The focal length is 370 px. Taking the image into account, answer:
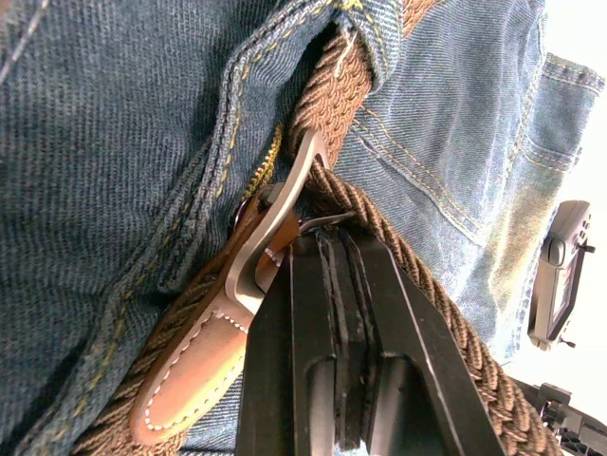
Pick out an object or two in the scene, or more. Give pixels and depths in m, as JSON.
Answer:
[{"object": "buckle", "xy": [259, 241], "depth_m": 0.082}]

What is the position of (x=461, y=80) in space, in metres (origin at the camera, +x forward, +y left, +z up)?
(0.158, -0.067, 0.062)

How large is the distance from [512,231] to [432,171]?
15.0 cm

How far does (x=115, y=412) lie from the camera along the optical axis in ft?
0.26

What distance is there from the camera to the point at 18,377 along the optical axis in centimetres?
6.8

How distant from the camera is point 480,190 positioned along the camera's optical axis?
0.605 feet

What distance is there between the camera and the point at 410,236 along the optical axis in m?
0.15

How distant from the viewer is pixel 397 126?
138 mm

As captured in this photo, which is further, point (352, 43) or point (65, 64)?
point (352, 43)

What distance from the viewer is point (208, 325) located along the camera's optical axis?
84mm

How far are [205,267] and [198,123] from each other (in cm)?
3.2

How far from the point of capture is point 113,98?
7.2 cm

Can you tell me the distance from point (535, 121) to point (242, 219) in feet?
0.88

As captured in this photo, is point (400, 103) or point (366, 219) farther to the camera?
point (400, 103)

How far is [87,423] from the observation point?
0.07m

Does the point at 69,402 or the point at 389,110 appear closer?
the point at 69,402

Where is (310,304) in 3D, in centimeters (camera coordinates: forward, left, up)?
(6.4, -0.1, -1.4)
